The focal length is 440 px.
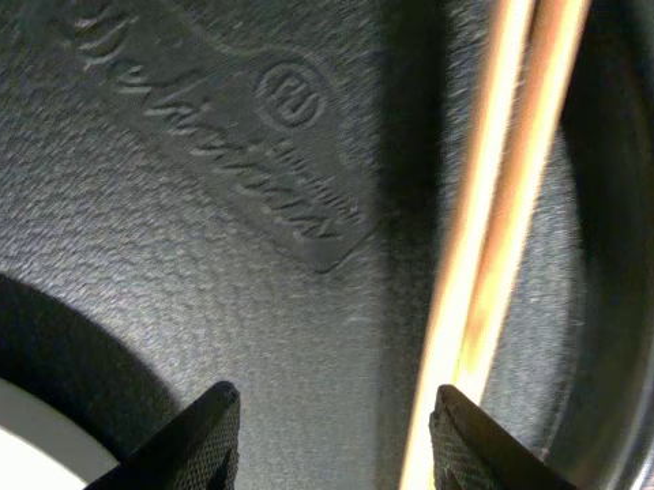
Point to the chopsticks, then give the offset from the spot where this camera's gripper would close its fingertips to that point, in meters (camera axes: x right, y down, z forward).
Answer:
[499, 233], offset (0.039, -0.037, 0.007)

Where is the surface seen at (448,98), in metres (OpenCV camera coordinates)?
(0.026, -0.032, 0.095)

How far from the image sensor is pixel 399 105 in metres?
0.10

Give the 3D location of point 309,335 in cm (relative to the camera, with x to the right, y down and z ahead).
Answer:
(-0.5, 2.5, 12.3)

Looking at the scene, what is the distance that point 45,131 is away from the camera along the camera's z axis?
0.334 feet

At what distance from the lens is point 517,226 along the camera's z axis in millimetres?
101

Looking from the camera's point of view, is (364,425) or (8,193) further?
(364,425)

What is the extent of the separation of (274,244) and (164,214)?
2.8 centimetres

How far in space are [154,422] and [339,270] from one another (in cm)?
7.9

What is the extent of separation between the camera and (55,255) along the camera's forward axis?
0.12 meters

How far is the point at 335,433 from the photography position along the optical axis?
0.14 metres

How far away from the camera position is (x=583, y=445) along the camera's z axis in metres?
0.13

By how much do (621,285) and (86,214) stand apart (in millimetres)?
132

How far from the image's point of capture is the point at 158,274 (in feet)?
0.38

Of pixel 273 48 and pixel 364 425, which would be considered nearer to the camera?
pixel 273 48

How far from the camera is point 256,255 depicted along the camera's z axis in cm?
11.3

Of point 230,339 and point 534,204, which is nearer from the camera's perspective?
point 534,204
